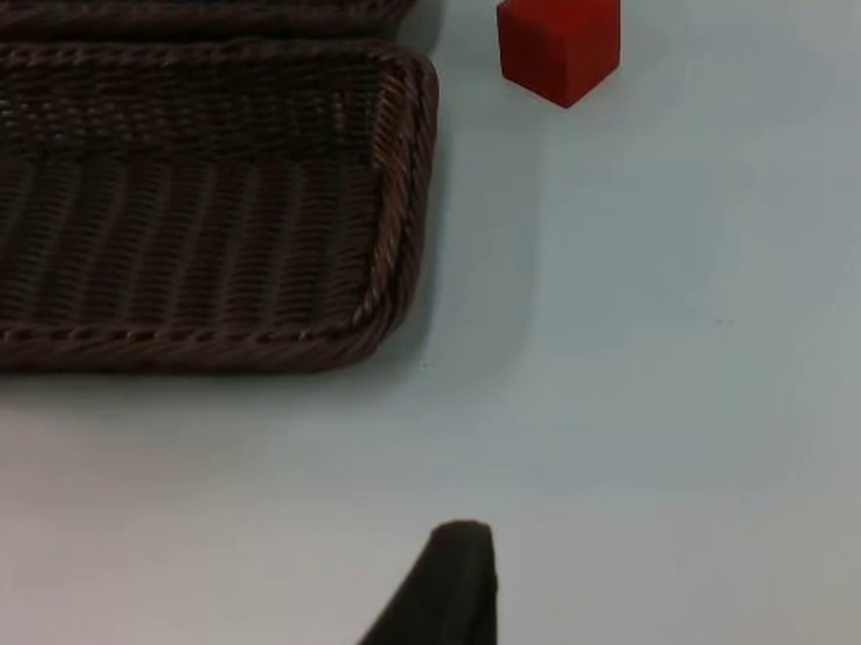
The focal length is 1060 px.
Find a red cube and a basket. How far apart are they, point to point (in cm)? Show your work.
Red cube: pixel (562, 25), depth ≈ 56.2 cm
Basket: pixel (204, 208), depth ≈ 53.3 cm
Difference across the image ≈ 20.5 cm
Depth difference = 56.2 - 53.3 = 2.9 cm
Distance = √(difference across the image² + depth difference²) = √(20.5² + 2.9²) = 20.7 cm
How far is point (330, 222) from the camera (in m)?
0.52
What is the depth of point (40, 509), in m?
0.44
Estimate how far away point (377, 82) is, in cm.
52.9
